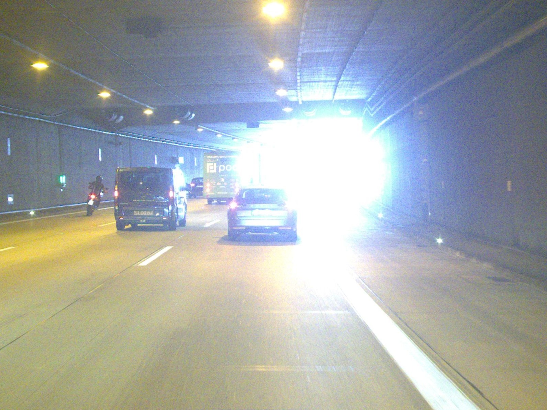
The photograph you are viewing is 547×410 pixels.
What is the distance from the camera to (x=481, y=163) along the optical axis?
1128 inches

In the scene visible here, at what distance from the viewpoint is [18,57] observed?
31.8 m

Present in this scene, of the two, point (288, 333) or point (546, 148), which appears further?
point (546, 148)

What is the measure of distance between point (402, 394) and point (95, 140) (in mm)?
56923

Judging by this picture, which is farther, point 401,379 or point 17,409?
point 401,379

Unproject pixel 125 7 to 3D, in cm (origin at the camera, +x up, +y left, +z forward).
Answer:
(394, 296, 2347)

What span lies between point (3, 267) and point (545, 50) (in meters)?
10.4

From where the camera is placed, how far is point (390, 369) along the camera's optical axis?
9552 mm

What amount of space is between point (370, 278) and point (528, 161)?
5.81m

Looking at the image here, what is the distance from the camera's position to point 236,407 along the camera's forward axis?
7.91 m

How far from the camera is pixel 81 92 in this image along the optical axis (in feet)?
148

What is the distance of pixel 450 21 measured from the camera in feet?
87.2

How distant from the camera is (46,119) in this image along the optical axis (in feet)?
175

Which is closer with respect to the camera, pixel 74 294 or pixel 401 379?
pixel 401 379

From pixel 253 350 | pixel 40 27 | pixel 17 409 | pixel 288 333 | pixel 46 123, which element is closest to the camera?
pixel 17 409

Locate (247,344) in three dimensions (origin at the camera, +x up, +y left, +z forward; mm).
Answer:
(-1315, 252, 11073)

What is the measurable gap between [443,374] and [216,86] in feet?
117

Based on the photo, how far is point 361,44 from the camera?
32095 mm

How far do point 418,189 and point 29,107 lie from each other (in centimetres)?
1652

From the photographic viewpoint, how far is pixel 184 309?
14.0 m

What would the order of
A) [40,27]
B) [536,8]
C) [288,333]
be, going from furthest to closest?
[40,27] → [536,8] → [288,333]

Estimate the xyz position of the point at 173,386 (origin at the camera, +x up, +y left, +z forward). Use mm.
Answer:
(-1343, 745, 8689)

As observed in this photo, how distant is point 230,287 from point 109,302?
2521 mm
